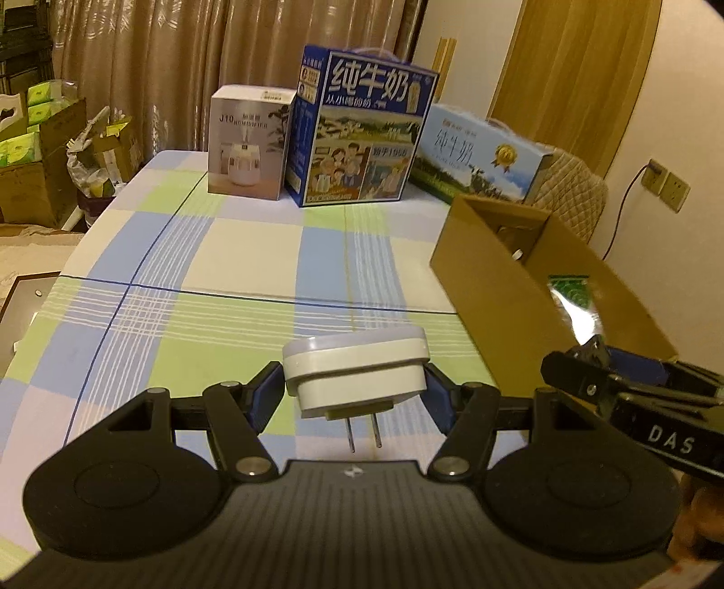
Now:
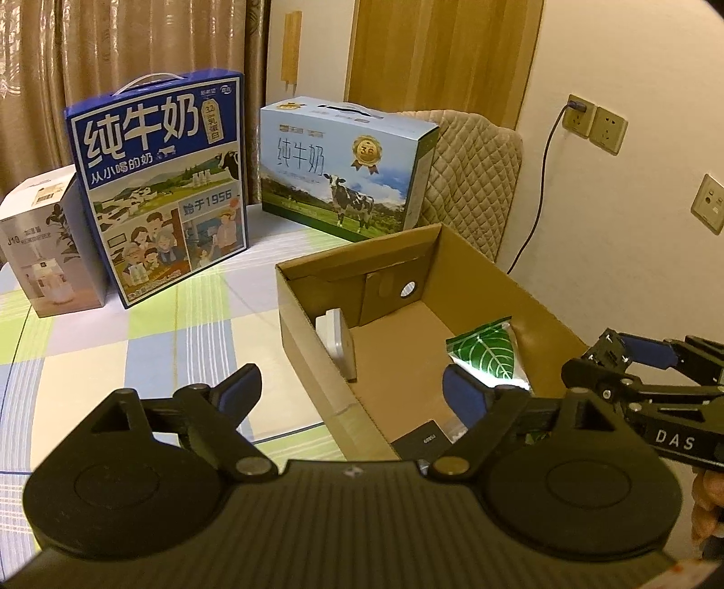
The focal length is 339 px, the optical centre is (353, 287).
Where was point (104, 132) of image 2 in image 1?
[348, 72]
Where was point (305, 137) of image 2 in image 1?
[461, 134]
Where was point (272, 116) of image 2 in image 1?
[439, 112]
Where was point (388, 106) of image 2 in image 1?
[516, 132]
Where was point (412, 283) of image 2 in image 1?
[520, 252]
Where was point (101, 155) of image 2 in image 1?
[340, 86]
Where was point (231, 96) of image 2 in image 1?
[429, 86]
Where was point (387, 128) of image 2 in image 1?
[522, 143]
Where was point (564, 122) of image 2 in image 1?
[643, 180]
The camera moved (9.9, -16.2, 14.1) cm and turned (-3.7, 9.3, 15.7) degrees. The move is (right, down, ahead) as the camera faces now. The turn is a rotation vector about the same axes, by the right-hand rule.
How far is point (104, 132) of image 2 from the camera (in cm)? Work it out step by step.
Match in image 1: (348, 72)
Lens distortion: too large to triangulate
Depth by eye ~ 26.0 cm
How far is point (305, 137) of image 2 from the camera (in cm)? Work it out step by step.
Match in image 1: (461, 134)
Lens distortion: too large to triangulate
Depth by eye ~ 48.5 cm
